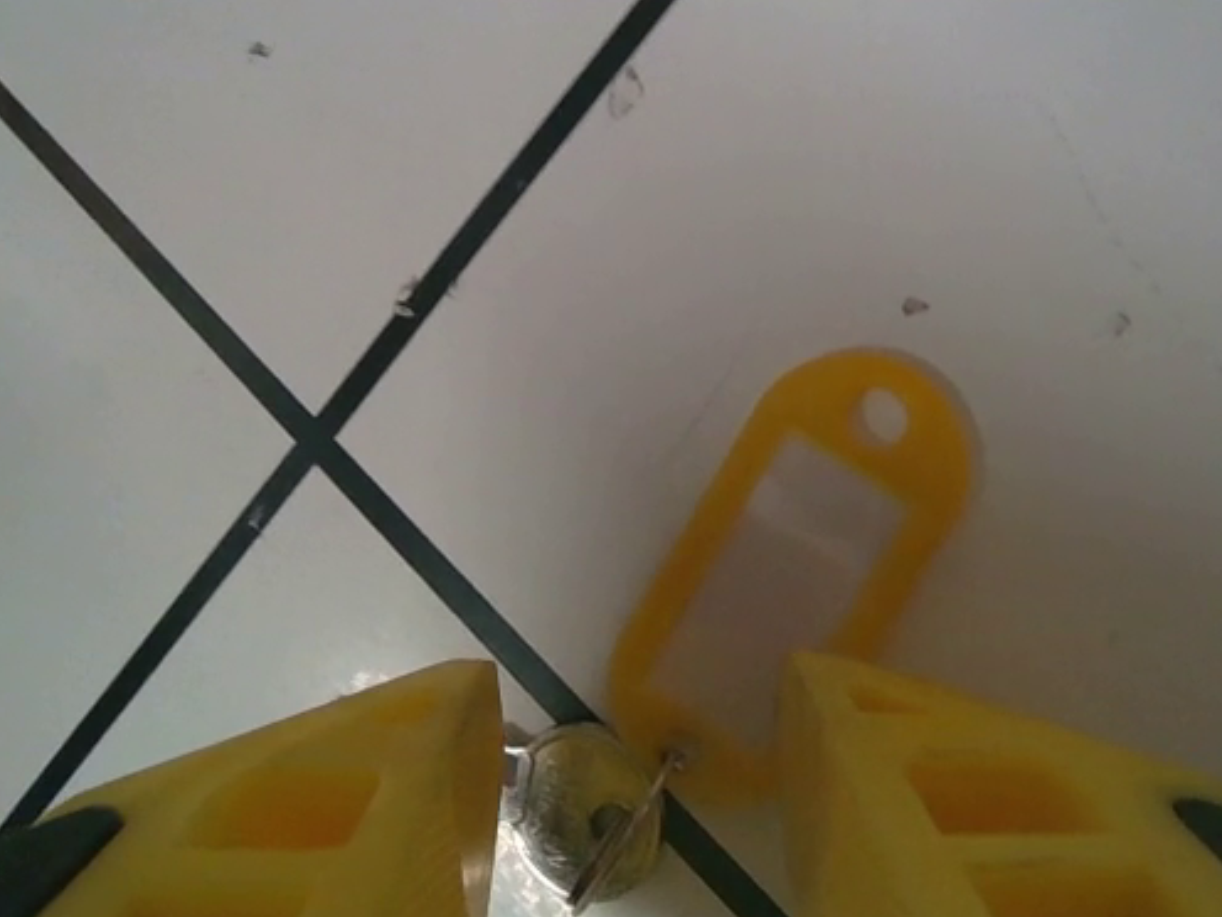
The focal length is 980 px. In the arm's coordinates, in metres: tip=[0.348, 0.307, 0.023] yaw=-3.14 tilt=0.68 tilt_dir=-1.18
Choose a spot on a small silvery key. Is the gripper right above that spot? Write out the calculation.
Small silvery key: pixel (575, 819)
Going straight down, the gripper lands at: (664, 687)
Offset right in the image ~ -0.010 m
Offset up in the image ~ -0.014 m
Image right, in the arm's axes = (cos(yaw), sin(yaw)) = (cos(-3.14), sin(-3.14)) = (-1.000, -0.002)
Image up, in the arm's axes = (-sin(yaw), cos(yaw)) = (0.002, -1.000)
Move = offset right * image right + offset up * image up = -0.010 * (-1.000, -0.002) + (-0.014) * (0.002, -1.000) = (0.010, 0.014) m
Target = tip + move = (0.348, 0.307) + (0.010, 0.014) = (0.358, 0.321) m
Distance to move = sqrt(0.010**2 + 0.014**2) = 0.017 m
Lined up (within 0.02 m)? 0.017 < 0.02, so yes
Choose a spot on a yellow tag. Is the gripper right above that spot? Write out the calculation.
Yellow tag: pixel (814, 536)
Going straight down, the gripper lands at: (664, 687)
Offset right in the image ~ 0.016 m
Offset up in the image ~ 0.015 m
Image right, in the arm's axes = (cos(yaw), sin(yaw)) = (cos(-3.14), sin(-3.14)) = (-1.000, -0.002)
Image up, in the arm's axes = (-sin(yaw), cos(yaw)) = (0.002, -1.000)
Move = offset right * image right + offset up * image up = 0.016 * (-1.000, -0.002) + 0.015 * (0.002, -1.000) = (-0.016, -0.015) m
Target = tip + move = (0.348, 0.307) + (-0.016, -0.015) = (0.332, 0.292) m
Distance to move = sqrt((-0.016)**2 + (-0.015)**2) = 0.022 m
Lined up (within 0.02 m)? 0.022 >= 0.02, so no
